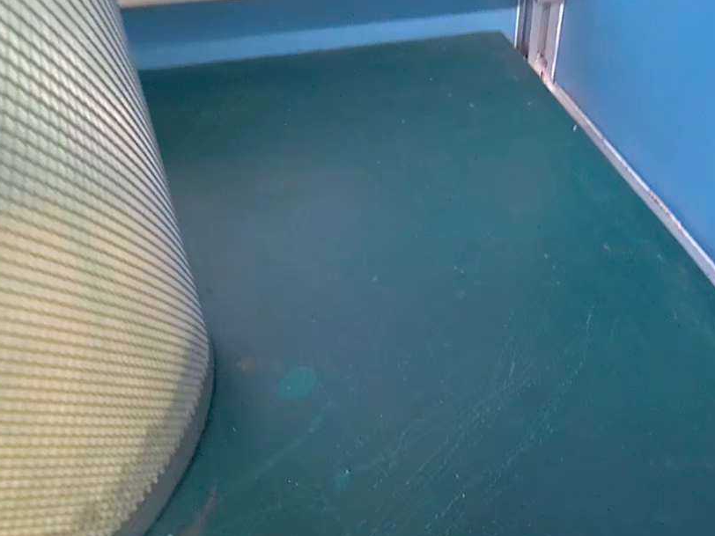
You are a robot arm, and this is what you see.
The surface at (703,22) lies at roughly 13.7 inches from the camera.
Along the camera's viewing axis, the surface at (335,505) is 9.9 inches out.
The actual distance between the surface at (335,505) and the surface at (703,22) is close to 13.7 inches.
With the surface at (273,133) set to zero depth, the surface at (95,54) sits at -10.3 inches.
